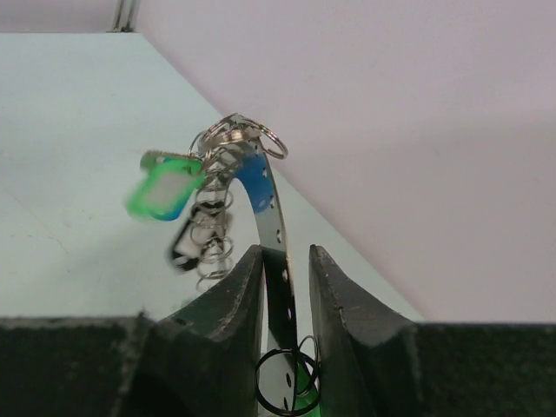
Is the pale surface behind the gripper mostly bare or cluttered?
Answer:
Mostly bare
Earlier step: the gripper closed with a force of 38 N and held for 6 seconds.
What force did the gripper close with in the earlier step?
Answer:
38 N
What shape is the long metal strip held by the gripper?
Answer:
It is a long, thin strip that curves over into a hook-like arch at the top.
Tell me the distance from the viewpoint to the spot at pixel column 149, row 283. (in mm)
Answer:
448 millimetres
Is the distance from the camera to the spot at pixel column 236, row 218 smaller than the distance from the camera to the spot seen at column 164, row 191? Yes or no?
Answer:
no
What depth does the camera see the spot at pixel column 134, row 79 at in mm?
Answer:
679 millimetres
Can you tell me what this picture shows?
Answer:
A dark gripper points toward a curved metallic strip with wire rings and a bright green piece, in front of a pale surface and a plain light wall.
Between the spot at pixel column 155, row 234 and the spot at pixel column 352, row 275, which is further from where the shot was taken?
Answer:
the spot at pixel column 352, row 275
